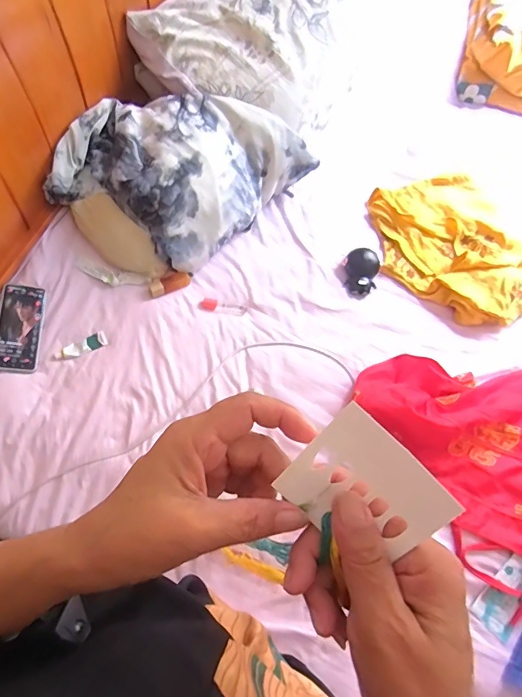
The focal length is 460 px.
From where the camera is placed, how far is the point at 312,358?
0.863 meters

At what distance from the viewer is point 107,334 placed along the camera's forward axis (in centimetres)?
82.8

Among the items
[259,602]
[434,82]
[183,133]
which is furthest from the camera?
[434,82]

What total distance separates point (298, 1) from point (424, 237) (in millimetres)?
554

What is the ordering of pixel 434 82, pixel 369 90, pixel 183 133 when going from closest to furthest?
pixel 183 133 < pixel 369 90 < pixel 434 82

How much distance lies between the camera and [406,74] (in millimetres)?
1131

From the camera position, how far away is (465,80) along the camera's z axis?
1.199 meters

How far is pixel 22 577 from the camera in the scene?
8.90 inches

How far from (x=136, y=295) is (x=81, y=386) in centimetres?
20.1

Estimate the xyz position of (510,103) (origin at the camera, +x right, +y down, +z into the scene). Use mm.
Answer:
(567, -568, 1188)

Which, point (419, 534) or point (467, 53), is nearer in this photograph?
point (419, 534)

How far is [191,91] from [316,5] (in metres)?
0.344

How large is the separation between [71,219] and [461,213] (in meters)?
0.801

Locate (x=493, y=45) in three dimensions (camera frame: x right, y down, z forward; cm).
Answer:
(49.9, -66.5, 112.3)

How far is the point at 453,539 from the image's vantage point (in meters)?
0.803

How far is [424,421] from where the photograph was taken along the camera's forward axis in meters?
0.776

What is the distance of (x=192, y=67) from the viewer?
2.961 ft

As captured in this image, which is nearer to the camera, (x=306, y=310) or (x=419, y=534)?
(x=419, y=534)

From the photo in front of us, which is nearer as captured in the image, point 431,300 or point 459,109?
point 431,300

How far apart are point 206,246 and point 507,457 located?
0.644 meters

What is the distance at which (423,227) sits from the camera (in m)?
1.005

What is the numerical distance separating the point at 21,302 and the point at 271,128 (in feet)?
1.885

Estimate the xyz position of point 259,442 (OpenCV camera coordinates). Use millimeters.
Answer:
(-3, 52, 255)
